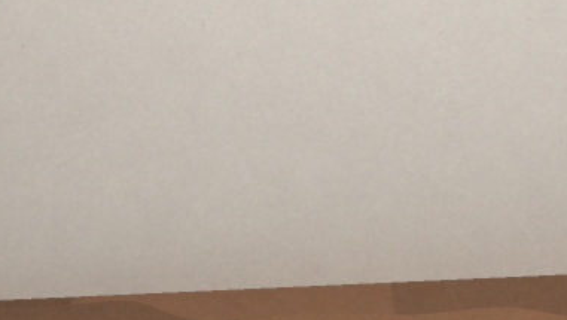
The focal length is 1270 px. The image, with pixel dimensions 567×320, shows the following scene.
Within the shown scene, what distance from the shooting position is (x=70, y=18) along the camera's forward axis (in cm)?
46.3

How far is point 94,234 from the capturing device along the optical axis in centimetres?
49.8

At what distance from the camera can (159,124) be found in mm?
481

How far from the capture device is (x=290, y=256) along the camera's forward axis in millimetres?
505

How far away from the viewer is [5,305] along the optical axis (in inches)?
19.86
